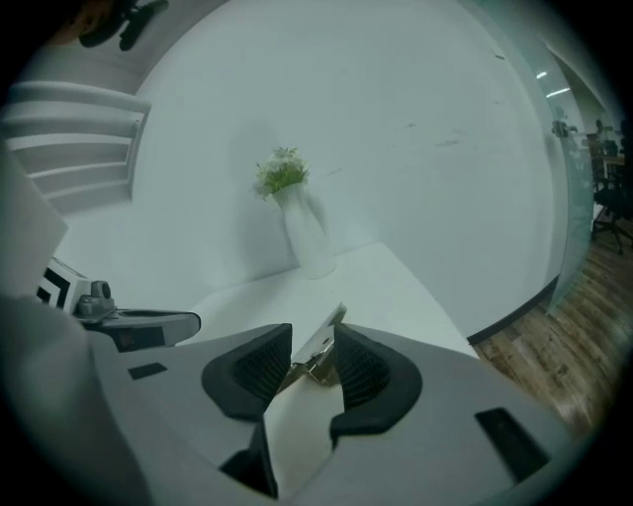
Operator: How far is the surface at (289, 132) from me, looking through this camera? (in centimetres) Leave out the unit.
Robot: 39.7
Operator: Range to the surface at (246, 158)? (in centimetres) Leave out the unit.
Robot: 44.1
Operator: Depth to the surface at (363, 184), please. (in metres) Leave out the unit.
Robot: 0.407
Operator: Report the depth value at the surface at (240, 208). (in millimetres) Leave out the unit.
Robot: 497
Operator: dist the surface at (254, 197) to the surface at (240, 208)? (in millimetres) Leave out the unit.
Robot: 71
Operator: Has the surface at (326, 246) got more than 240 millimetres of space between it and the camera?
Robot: yes
